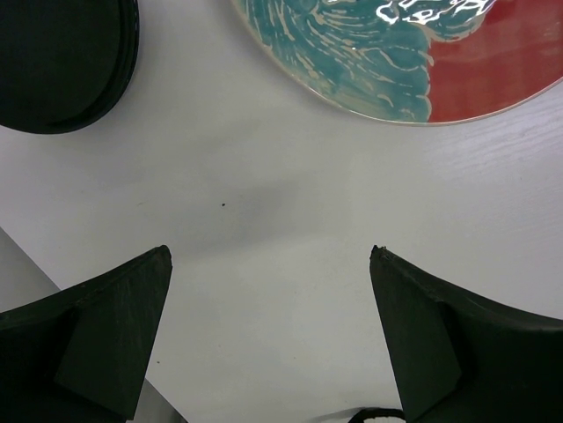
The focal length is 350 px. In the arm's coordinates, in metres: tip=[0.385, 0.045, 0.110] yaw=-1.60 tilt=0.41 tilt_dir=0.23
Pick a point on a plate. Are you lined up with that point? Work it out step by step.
Plate: pixel (396, 61)
Spot straight below the gripper: (290, 173)
Gap right in the picture ≈ 0.059 m
Gap up in the picture ≈ 0.072 m
Picture right, in the arm's axes = (cos(yaw), sin(yaw)) = (cos(-1.60), sin(-1.60)) = (-0.029, -1.000)
Picture up, in the arm's axes = (-sin(yaw), cos(yaw)) = (1.000, -0.029)
Move = gap right · picture right + gap up · picture up = 0.059 · (-0.029, -1.000) + 0.072 · (1.000, -0.029) = (0.070, -0.061) m
Goal = tip + move = (0.385, 0.045) + (0.070, -0.061) = (0.455, -0.016) m
Distance to move = √(0.070² + (-0.061)²) = 0.093 m
Lined up (within 0.02 m)? 0.093 ≥ 0.02, so no
